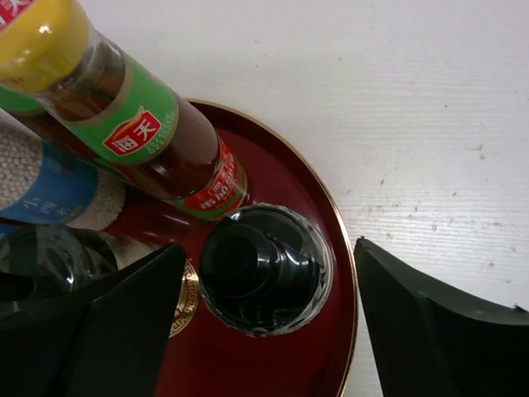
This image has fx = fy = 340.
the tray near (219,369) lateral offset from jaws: 3.9 cm left
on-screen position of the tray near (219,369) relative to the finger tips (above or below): below
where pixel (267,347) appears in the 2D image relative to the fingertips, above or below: below
